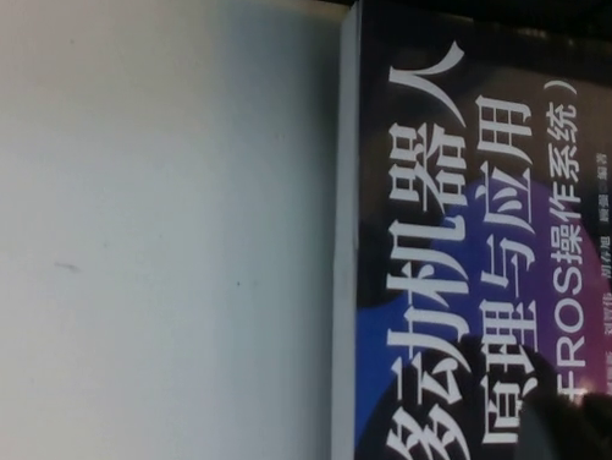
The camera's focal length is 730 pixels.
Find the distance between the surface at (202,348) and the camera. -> 24.0cm
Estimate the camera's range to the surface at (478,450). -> 23.6cm
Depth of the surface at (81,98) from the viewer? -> 24.3cm
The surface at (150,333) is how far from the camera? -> 23.5cm
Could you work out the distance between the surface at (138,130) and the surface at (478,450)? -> 15.4cm
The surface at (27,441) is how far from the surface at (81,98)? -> 11.0cm
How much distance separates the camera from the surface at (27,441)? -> 21.4cm
